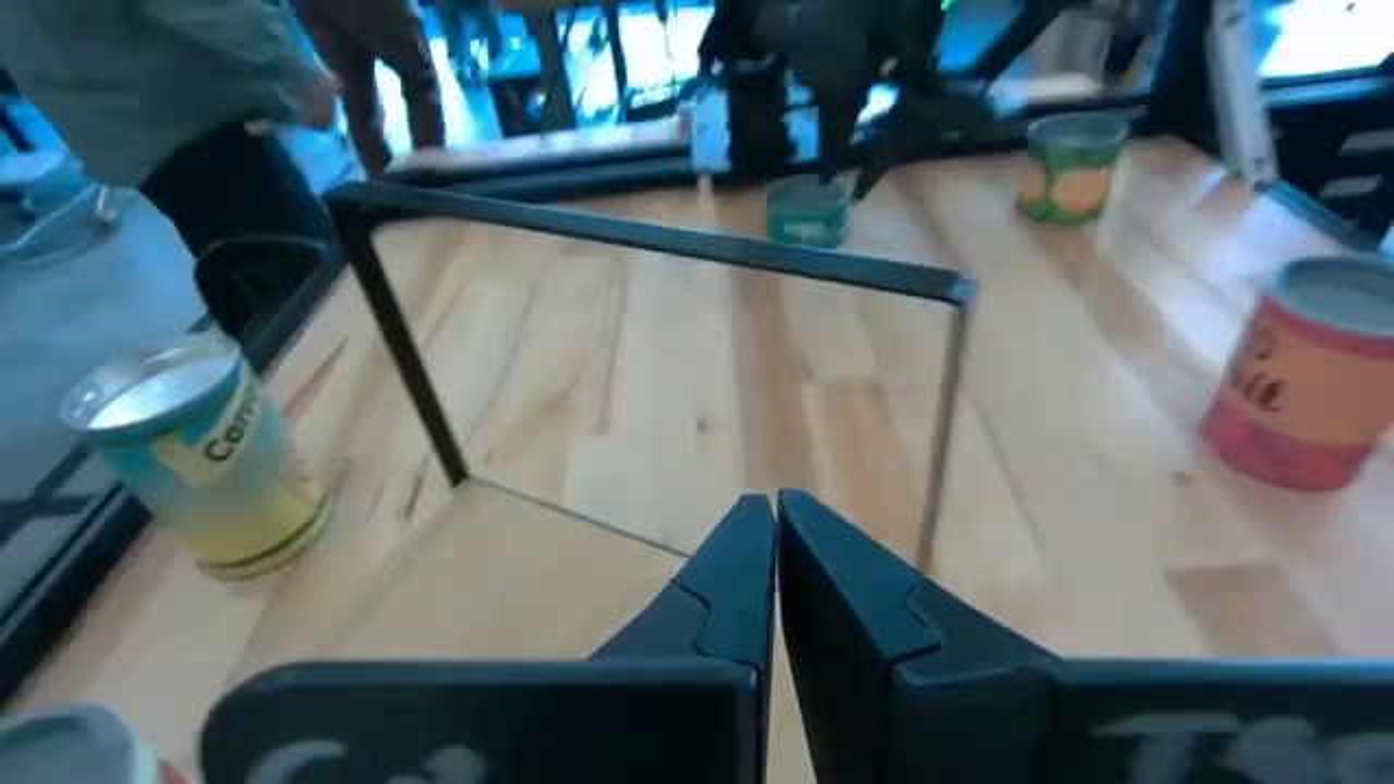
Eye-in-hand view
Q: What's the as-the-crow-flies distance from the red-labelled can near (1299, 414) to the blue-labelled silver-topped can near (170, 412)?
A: 47.3 centimeters
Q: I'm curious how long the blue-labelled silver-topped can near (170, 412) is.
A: 11.6 centimeters
